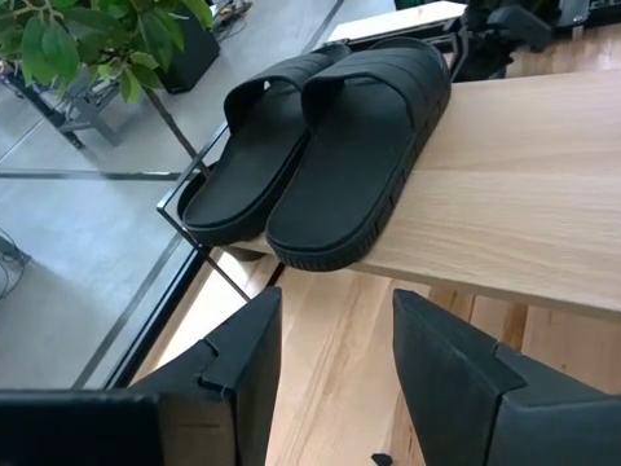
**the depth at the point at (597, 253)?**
Around 220mm

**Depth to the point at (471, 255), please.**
Around 250mm

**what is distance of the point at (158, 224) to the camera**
Around 2273mm

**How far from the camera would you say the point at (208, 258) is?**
Around 551mm

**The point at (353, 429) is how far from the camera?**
Around 361mm

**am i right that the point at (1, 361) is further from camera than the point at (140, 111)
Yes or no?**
No

